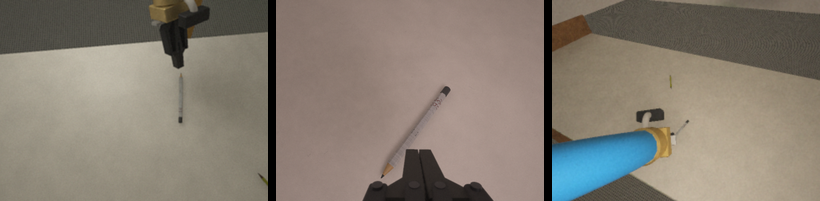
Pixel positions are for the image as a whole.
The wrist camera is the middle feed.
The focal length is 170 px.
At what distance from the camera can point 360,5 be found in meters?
0.277

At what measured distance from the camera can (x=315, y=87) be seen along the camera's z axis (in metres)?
0.200

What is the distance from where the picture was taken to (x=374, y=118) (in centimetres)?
19.3

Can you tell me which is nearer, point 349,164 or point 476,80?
point 349,164

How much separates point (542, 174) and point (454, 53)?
193mm

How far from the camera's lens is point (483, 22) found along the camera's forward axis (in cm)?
30.9

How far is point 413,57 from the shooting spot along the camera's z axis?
0.244m

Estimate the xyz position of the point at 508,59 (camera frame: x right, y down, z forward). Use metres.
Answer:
(0.162, -0.068, 0.274)

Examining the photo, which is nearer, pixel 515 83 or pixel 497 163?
pixel 497 163

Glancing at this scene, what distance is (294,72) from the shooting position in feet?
0.669

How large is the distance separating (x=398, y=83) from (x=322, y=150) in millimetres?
115

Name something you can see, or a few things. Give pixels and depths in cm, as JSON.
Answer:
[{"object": "pencil", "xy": [415, 131], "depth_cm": 18.5}]

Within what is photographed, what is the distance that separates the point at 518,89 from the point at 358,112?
22.9 centimetres

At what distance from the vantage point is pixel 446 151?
18.9 centimetres

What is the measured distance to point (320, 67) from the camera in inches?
8.36

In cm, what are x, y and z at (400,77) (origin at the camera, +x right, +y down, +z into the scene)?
(-1.3, -3.1, 22.5)

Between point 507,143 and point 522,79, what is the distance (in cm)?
11.4

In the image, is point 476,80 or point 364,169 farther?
point 476,80
